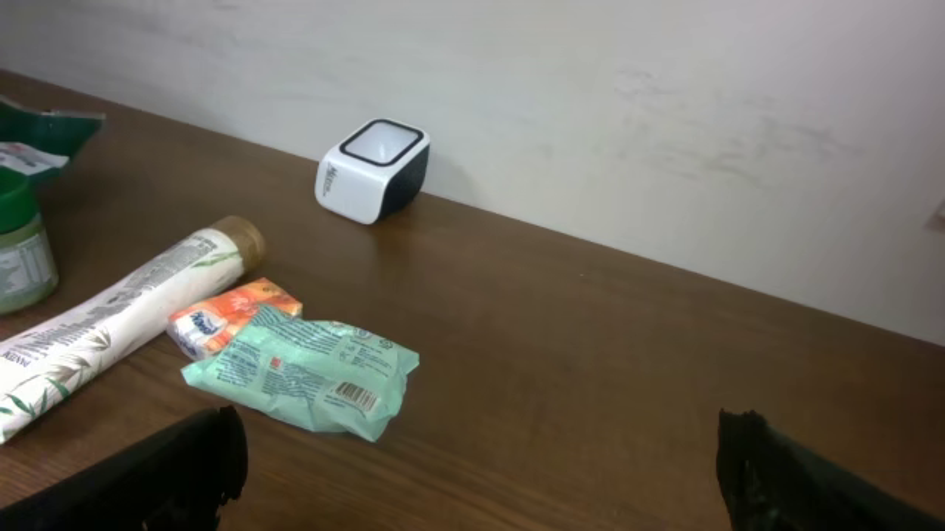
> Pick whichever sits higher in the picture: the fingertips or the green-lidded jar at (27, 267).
the green-lidded jar at (27, 267)
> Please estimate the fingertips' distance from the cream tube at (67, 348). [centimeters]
about 29.1 cm
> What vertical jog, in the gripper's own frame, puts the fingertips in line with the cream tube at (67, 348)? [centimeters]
down by 8.7 cm
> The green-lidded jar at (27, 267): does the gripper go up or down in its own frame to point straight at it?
down
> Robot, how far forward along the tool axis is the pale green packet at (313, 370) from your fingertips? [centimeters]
about 16.4 cm
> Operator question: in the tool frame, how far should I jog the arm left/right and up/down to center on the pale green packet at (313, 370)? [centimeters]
left by 9.5 cm; down by 10.8 cm
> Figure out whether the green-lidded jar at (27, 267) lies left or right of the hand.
left
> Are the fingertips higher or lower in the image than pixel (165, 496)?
higher
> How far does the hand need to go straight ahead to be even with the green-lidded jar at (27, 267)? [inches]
about 8.5 in
